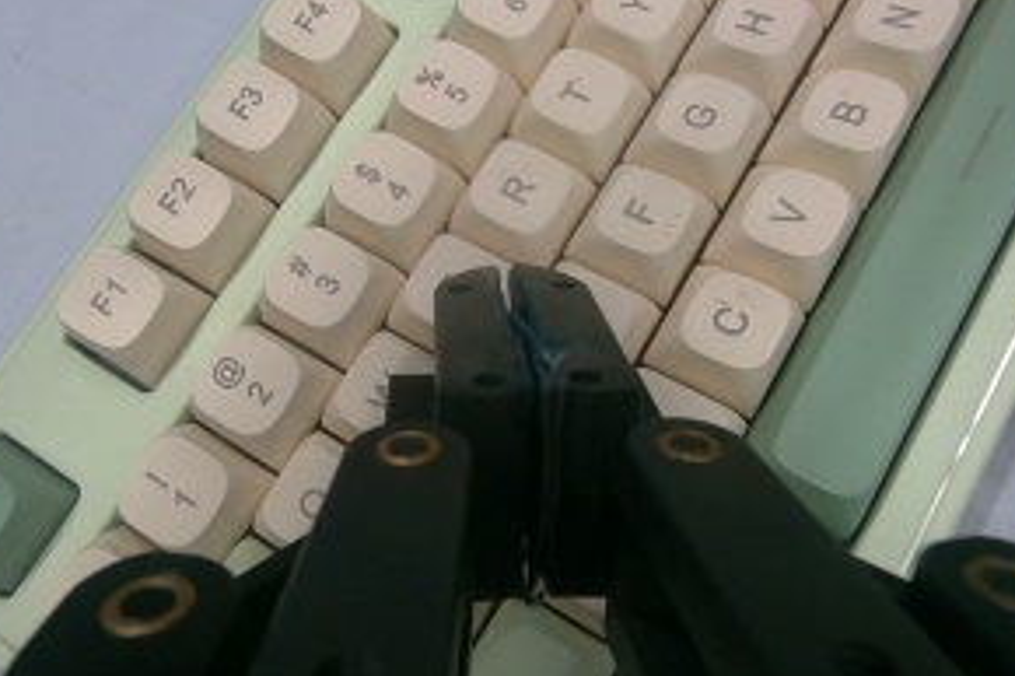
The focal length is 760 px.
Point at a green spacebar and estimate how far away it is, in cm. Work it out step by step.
Location: (866, 362)
Endpoints: (879, 195), (994, 254)
Size in pixels = √((994 - 879)² + (254 - 195)²) = 129 px
Actual size ≈ 1.8 cm
Distance from the camera = focal length × actual size / size in pixels = 760 × 1.8 / 129 = 10.6 cm
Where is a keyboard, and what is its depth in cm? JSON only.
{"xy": [803, 145], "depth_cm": 11.3}
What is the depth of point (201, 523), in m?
0.108
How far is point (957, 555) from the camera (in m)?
0.065
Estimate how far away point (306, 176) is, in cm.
12.8
